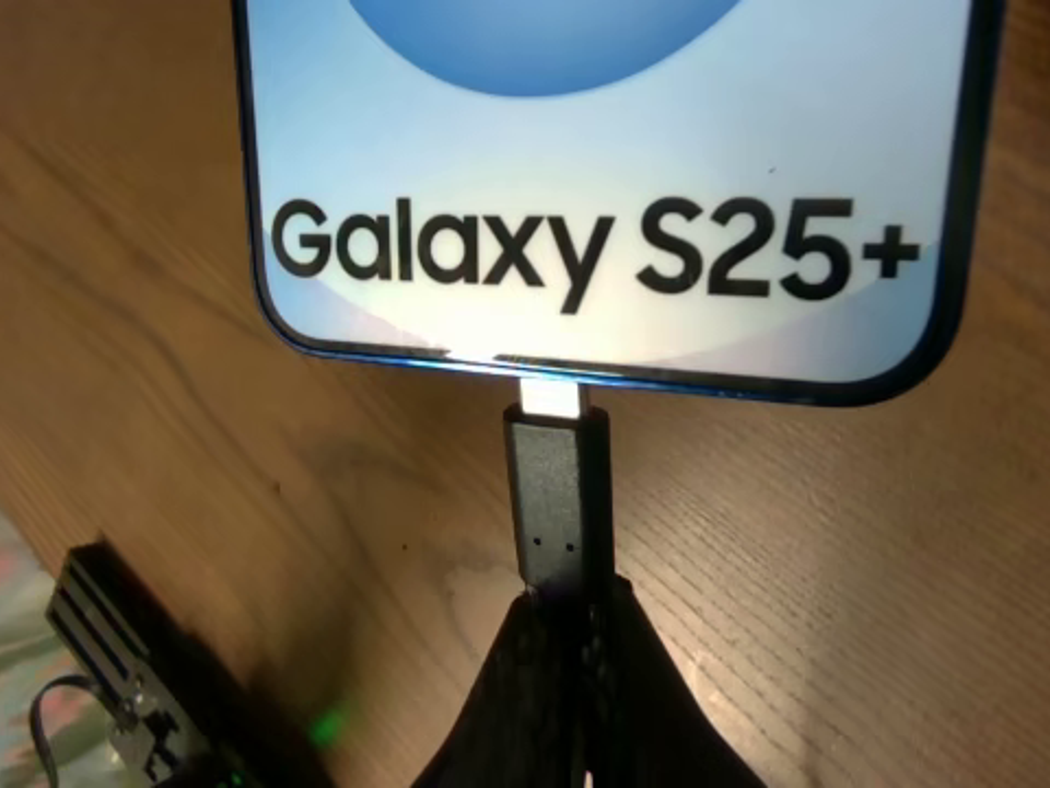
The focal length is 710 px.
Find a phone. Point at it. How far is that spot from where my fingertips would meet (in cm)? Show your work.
Where the fingertips would meet: at (551, 652), depth ≈ 9.5 cm
Phone: at (635, 193), depth ≈ 6.4 cm
Ahead = object depth - fingertip depth = 6.4 - 9.5 = -3.1 cm
Right of the fingertips ≈ 0.8 cm
Down from the fingertips ≈ -5.3 cm
Distance = √(ahead² + right² + down²) = √((-3.1)² + 0.8² + (-5.3)²) = 6.2 cm
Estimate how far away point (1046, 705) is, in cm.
23.7
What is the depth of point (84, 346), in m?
0.491
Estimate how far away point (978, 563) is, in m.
0.246
